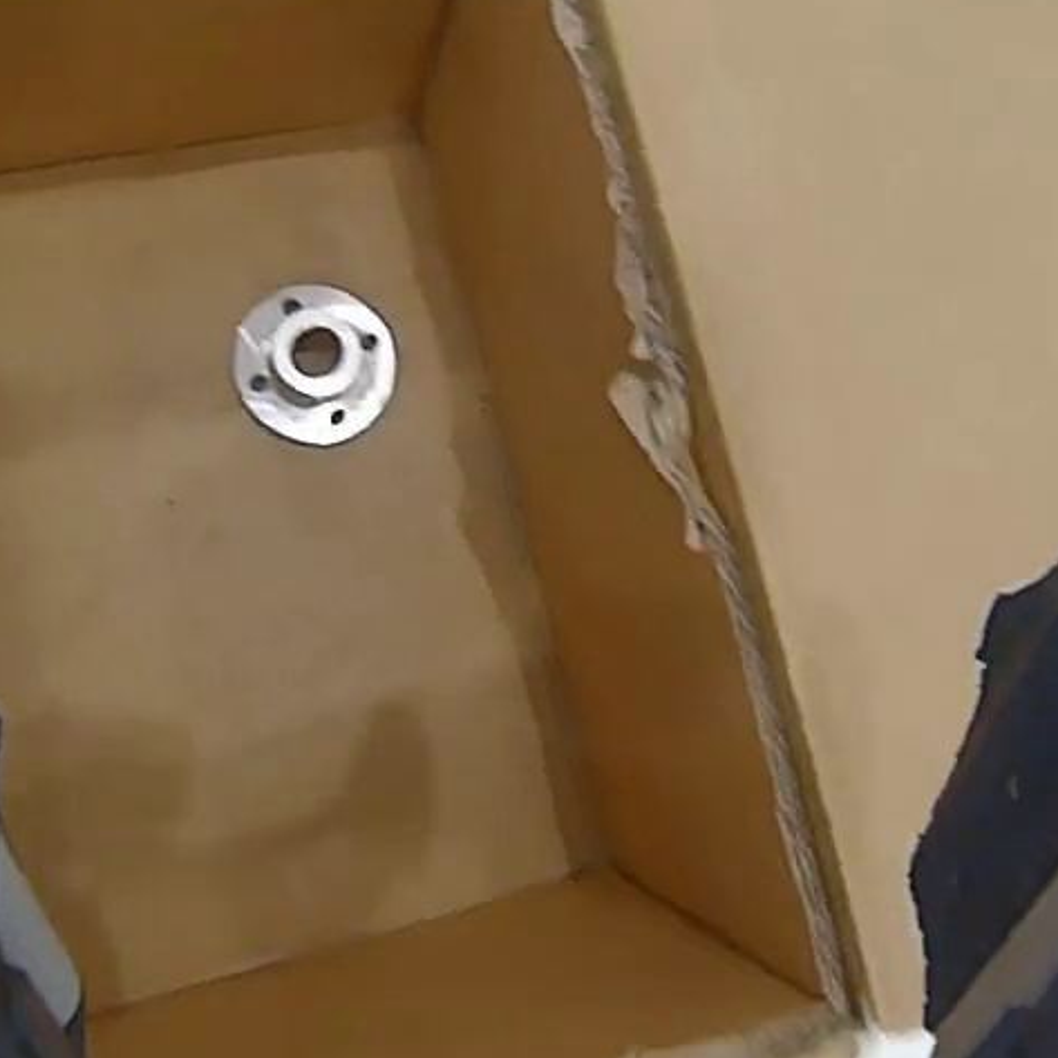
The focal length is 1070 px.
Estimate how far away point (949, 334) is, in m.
0.239
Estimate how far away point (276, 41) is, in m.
0.330
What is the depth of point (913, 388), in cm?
23.8
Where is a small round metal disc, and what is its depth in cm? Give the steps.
Position in the image: (314, 359)
Edge pixels: (233, 365), (394, 365)
Apparent size = 394 - 233 = 161 px
Physical size ~ 5.6 cm
Distance from the camera = focal length * physical size / apparent size = 1070 * 5.6 / 161 = 37.2 cm
